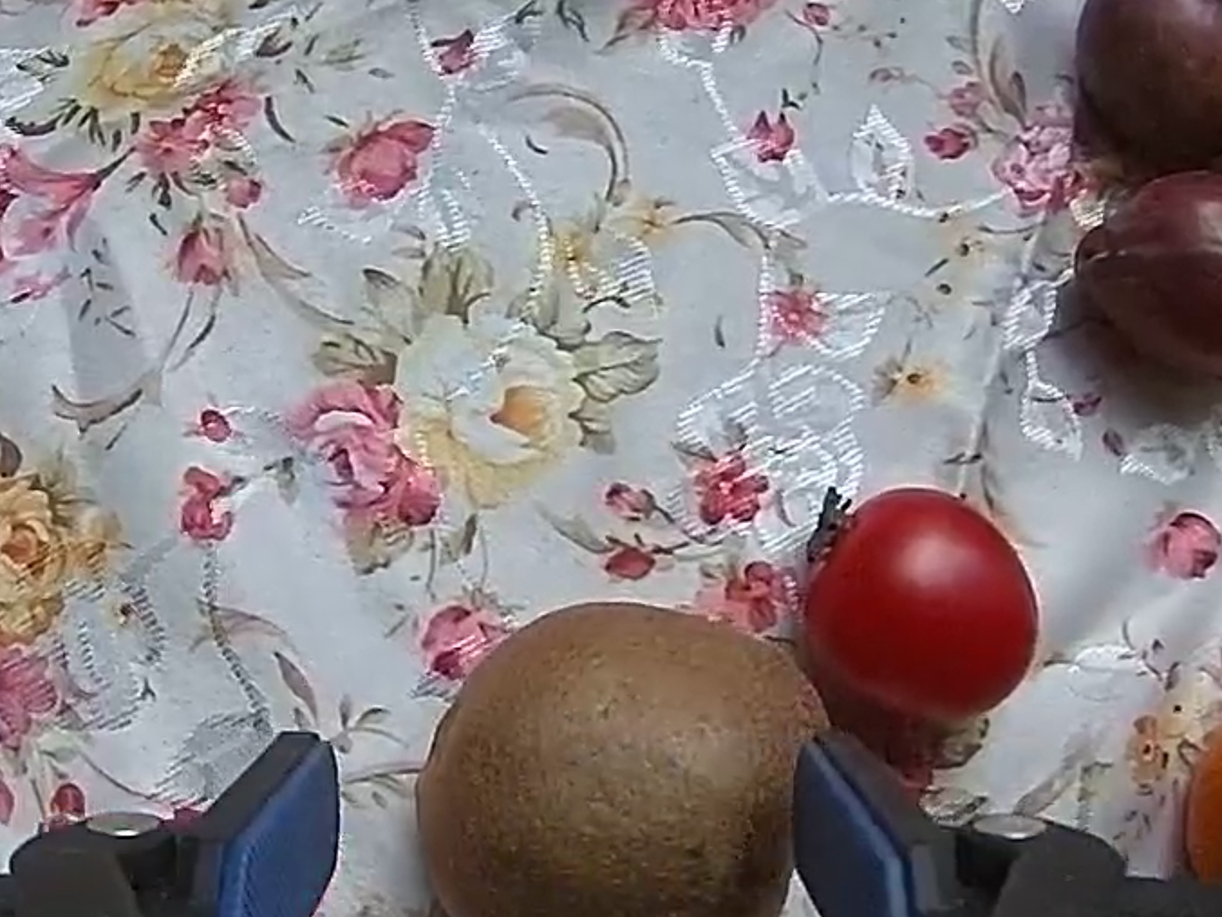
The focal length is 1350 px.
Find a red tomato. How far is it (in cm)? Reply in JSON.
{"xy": [919, 605], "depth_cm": 18.6}
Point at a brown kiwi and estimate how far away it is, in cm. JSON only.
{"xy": [608, 784], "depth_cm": 15.8}
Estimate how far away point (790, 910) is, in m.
0.20
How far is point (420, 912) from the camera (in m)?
0.19
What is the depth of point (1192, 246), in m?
0.20
